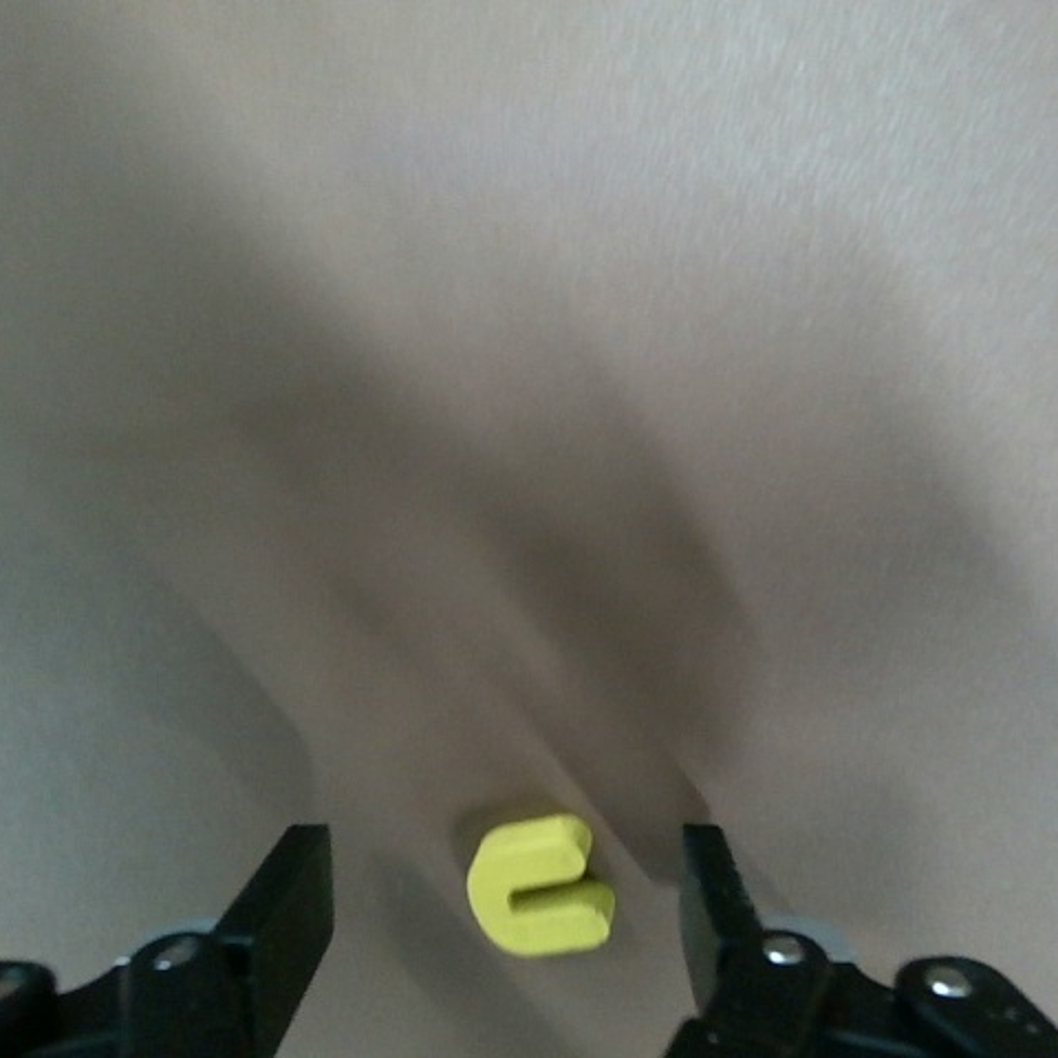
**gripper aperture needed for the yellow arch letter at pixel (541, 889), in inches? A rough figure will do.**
1 inch wide.

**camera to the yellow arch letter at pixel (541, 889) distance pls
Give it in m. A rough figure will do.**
Around 0.16 metres.

